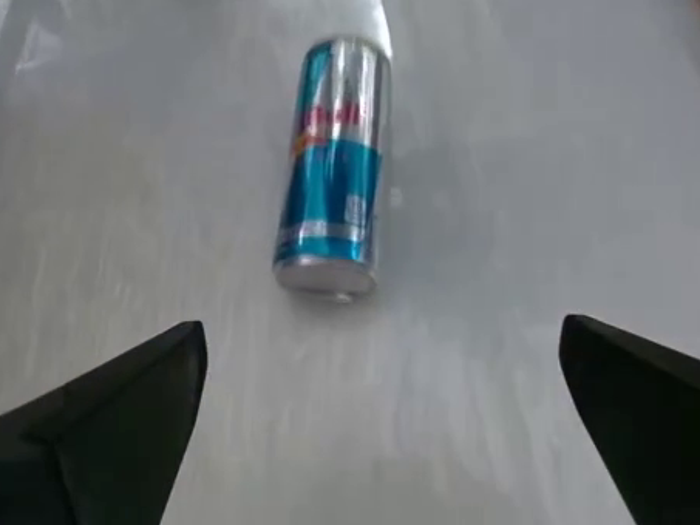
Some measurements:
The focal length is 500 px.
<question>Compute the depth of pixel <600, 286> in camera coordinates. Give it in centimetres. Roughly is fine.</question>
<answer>I'd say 25 cm.</answer>
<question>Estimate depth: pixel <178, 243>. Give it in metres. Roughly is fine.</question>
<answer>The camera is 0.29 m from pixel <178, 243>.</answer>
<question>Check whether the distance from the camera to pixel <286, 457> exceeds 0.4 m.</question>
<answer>No.</answer>
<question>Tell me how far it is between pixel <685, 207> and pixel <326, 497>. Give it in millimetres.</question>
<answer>Just about 236 mm.</answer>
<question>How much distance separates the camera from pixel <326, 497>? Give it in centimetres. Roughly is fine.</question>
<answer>About 22 cm from the camera.</answer>
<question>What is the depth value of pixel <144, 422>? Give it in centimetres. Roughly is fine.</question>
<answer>Somewhere near 8 cm.</answer>
